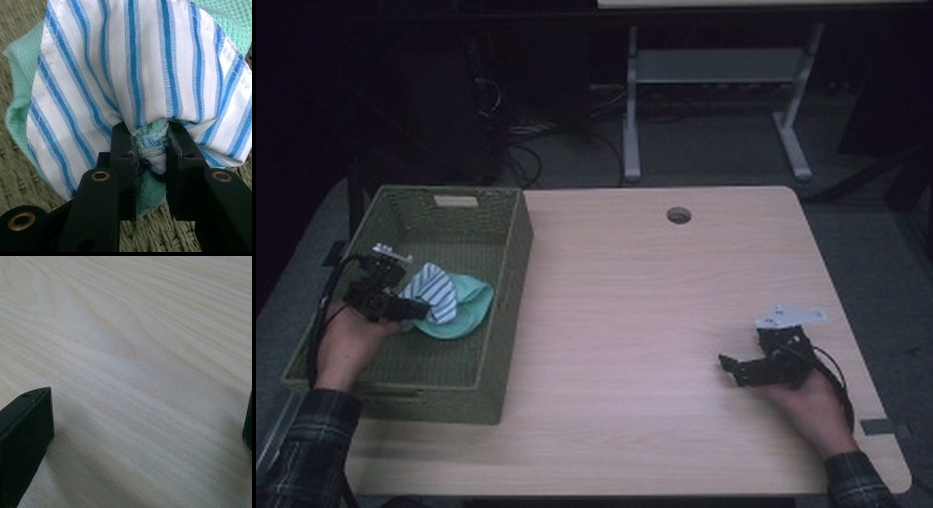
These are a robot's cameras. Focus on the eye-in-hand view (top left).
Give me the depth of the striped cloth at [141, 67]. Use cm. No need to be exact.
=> The depth is 9 cm.
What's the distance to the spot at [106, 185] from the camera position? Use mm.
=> It's 67 mm away.
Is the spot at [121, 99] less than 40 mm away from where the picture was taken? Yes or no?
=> no
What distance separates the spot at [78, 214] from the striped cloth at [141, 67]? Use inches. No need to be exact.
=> Around 2 in.
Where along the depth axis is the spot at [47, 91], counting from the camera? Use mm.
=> About 105 mm.
